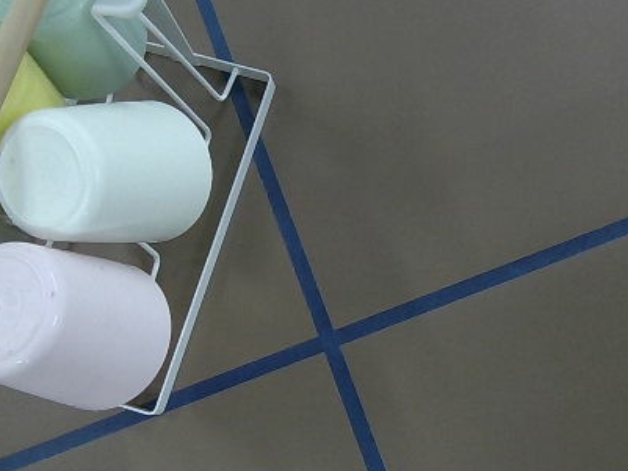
Input: Estimate depth: the cup rack near <232, 212>. In centimetres, please. Return JSON.
Output: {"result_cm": 47.1}
